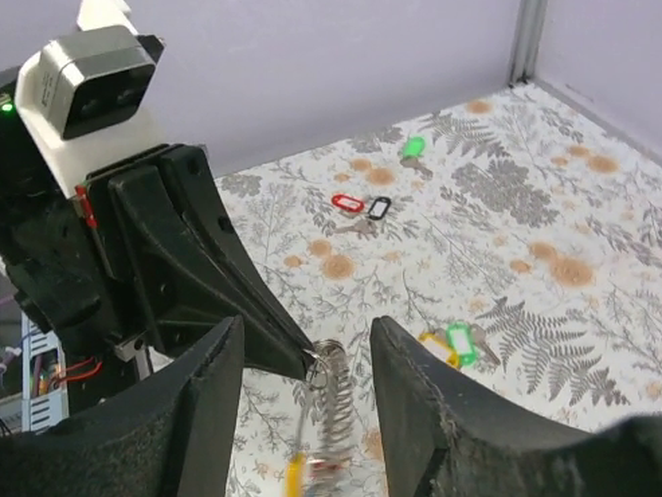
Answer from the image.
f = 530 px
Tell me whether the green key located at (459, 336) sits left of the fingers. (yes/no)
No.
Tell me whether the jaws would still fall short of the green key located at (459, 336) once pushed 500mm along their axis. (yes/no)
No.
